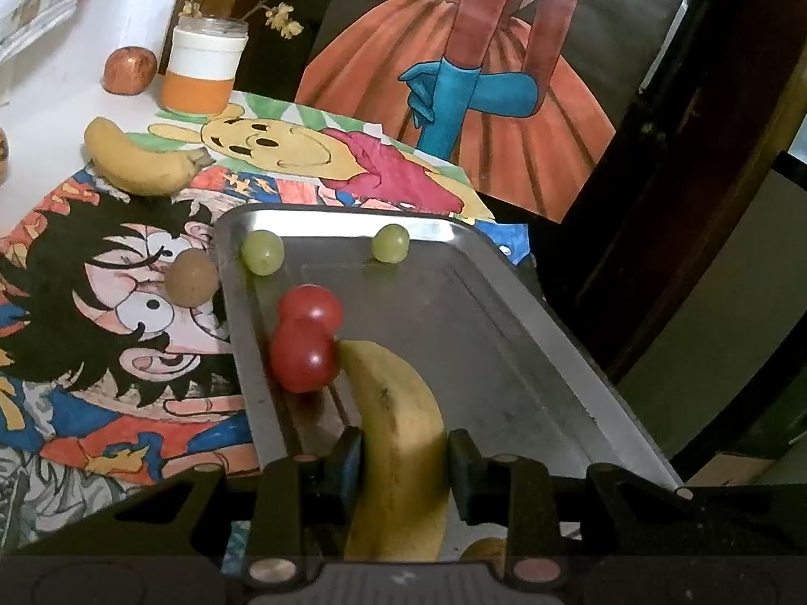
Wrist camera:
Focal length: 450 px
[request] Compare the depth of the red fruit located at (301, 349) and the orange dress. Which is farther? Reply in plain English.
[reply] Probably the orange dress.
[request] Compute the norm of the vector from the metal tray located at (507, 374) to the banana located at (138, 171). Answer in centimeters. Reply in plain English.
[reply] ~26.1 cm
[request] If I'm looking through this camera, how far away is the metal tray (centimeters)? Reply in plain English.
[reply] Its depth is about 25.0 cm.
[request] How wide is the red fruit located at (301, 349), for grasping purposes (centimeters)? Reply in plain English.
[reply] Approximately 2.8 cm.
